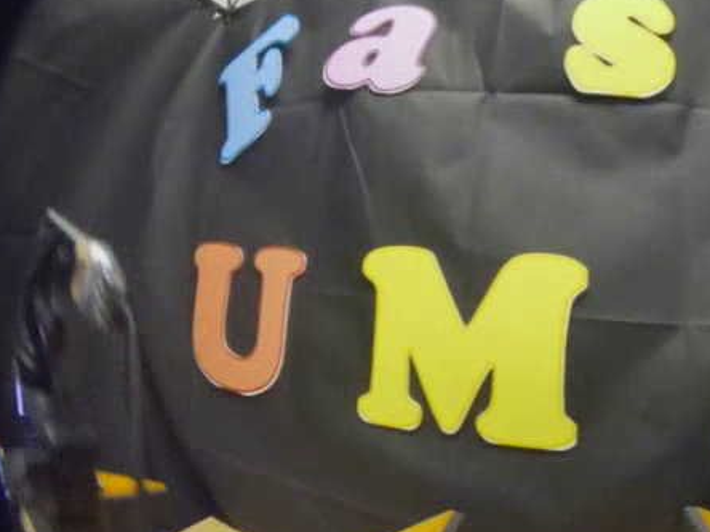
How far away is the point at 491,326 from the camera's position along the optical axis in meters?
0.682

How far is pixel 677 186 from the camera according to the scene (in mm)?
619

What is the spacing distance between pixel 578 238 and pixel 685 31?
1.653 ft

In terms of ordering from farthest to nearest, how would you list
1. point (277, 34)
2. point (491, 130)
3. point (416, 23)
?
1. point (277, 34)
2. point (416, 23)
3. point (491, 130)

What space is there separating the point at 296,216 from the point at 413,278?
0.305m

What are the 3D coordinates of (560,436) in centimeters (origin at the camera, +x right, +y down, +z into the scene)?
(26.7, 27.0, 61.0)

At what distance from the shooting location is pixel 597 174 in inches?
26.63

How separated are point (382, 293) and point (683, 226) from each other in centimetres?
46.9

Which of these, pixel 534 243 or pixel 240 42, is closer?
pixel 534 243

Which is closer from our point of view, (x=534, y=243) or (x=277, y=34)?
(x=534, y=243)

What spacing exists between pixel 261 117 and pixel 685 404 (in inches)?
40.40

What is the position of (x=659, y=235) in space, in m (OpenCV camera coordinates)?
(0.423, -0.054, 0.610)

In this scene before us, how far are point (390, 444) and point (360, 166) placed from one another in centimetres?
51.8

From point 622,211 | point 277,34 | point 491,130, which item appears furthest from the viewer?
point 277,34

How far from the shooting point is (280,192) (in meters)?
0.987

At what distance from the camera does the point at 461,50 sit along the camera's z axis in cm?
83.4

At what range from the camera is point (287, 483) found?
2.840 ft

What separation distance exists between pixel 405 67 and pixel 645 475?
0.876 m

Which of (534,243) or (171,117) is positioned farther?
(171,117)

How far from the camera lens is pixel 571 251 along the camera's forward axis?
2.156 ft

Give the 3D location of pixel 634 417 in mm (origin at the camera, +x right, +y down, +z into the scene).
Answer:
(361, 237, 567)

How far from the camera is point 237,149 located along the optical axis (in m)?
1.083

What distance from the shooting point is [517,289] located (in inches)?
26.60
